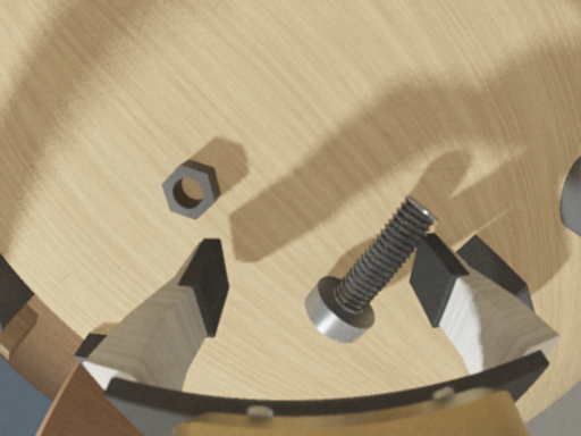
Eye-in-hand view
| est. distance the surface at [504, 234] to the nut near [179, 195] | 16 centimeters. |
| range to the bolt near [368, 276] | 10 centimeters. |
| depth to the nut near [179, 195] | 10 centimeters. |
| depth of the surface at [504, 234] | 11 centimeters. |
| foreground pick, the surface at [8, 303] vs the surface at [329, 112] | The surface at [329, 112]. |
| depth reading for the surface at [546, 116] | 9 centimeters. |
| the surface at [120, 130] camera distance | 9 centimeters. |
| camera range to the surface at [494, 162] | 10 centimeters. |
